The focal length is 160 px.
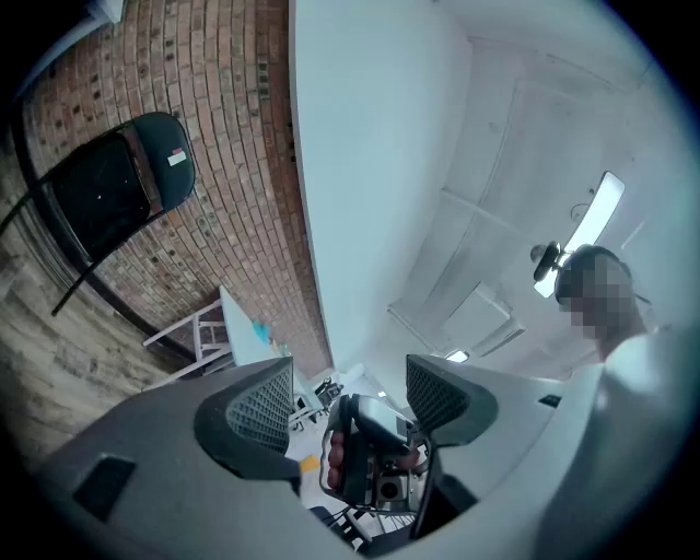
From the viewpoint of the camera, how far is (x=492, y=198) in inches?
49.87

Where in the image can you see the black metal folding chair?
(104, 198)

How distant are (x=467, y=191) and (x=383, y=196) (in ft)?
3.52

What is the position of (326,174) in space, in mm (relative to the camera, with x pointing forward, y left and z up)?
(823, 127, 564)

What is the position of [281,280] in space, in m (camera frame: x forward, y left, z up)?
(1.270, 0.544, -0.031)

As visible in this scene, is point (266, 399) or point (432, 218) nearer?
point (266, 399)

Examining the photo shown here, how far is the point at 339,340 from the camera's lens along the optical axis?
2.56m

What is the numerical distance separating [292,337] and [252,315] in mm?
749

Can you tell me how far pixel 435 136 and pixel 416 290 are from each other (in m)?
2.28

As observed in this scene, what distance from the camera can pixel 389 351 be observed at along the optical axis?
3.77m

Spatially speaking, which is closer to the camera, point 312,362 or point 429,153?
point 429,153

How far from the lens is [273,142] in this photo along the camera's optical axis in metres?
0.66

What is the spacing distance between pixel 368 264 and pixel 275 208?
1.03m

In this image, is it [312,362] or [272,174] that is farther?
[312,362]

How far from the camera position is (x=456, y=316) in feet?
6.32

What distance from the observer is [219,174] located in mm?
596

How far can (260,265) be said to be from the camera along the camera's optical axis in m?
1.06

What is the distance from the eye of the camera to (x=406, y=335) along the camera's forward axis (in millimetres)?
3102
